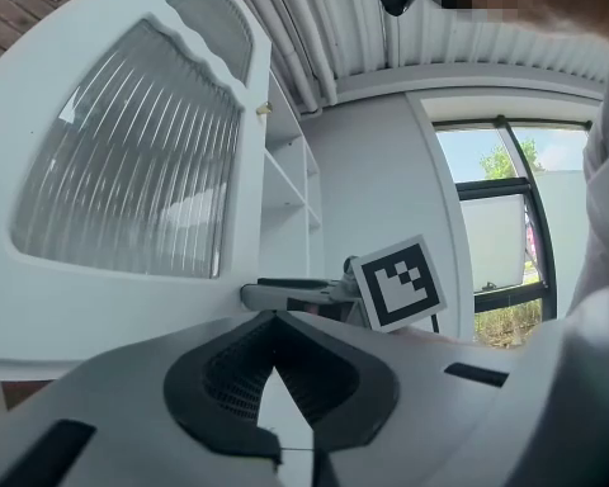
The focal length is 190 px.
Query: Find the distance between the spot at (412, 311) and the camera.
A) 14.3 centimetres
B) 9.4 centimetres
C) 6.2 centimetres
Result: A)
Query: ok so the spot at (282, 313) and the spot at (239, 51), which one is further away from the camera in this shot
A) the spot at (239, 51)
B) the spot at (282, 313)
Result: A)
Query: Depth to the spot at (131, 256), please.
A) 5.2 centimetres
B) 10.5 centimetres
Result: B)
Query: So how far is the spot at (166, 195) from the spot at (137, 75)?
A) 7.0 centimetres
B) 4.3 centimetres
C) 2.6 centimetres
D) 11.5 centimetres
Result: D)
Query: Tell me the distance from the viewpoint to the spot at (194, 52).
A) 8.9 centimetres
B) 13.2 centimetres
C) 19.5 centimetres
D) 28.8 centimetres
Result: B)
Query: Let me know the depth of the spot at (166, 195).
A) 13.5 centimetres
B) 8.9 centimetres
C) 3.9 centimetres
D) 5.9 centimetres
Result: A)
